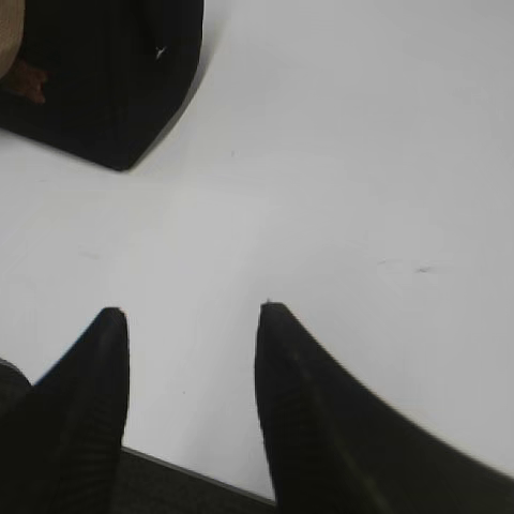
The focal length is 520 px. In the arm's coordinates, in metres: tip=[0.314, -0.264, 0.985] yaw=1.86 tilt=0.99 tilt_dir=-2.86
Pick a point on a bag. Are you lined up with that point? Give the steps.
Bag: at (102, 75)
Where the gripper would land if lowered vertically: (183, 479)
Offset right in the picture ≈ -0.055 m
Offset up in the picture ≈ 0.239 m
Picture right, in the arm's axes = (cos(yaw), sin(yaw)) = (cos(1.86), sin(1.86)) = (-0.285, 0.958)
Picture up, in the arm's axes = (-sin(yaw), cos(yaw)) = (-0.958, -0.285)
Move = offset right × picture right + offset up × picture up = -0.055 × (-0.285, 0.958) + 0.239 × (-0.958, -0.285) = (-0.213, -0.121) m
Target = tip + move = (0.314, -0.264) + (-0.213, -0.121) = (0.101, -0.385) m
Distance to move = √((-0.213)² + (-0.121)²) = 0.245 m
Lined up (within 0.02 m)? 0.245 ≥ 0.02, so no
